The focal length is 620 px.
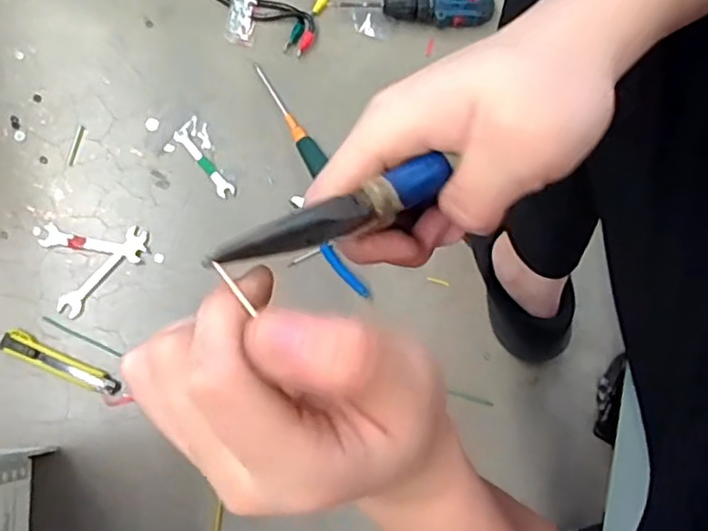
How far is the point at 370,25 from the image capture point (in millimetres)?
891

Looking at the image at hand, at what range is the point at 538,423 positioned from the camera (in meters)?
0.79

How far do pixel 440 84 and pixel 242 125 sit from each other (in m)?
0.67

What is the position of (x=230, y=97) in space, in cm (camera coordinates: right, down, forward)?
(-17.5, -23.8, 87.5)

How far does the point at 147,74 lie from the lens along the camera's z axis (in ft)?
2.88

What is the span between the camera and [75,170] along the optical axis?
852mm

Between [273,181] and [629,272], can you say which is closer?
[629,272]

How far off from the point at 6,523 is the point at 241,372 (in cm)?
60.6

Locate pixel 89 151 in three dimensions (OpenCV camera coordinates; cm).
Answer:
(-36.6, -15.8, 85.9)

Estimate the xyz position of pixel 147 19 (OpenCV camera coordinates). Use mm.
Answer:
(-300, -357, 898)

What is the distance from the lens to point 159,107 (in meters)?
0.87

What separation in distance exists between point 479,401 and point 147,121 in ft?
1.93

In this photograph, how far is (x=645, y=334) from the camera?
0.53 meters

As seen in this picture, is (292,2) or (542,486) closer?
(542,486)

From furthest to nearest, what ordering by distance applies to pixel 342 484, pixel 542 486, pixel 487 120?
pixel 542 486, pixel 487 120, pixel 342 484

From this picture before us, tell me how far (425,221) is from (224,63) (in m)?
0.71

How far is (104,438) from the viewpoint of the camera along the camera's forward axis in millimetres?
785

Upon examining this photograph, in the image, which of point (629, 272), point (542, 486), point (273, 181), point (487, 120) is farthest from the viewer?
point (273, 181)

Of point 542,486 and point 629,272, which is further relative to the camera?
point 542,486

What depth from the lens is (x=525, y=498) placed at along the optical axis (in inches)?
30.31

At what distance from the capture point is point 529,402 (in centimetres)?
80.1

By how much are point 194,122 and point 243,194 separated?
0.408ft

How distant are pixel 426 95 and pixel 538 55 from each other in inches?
1.72
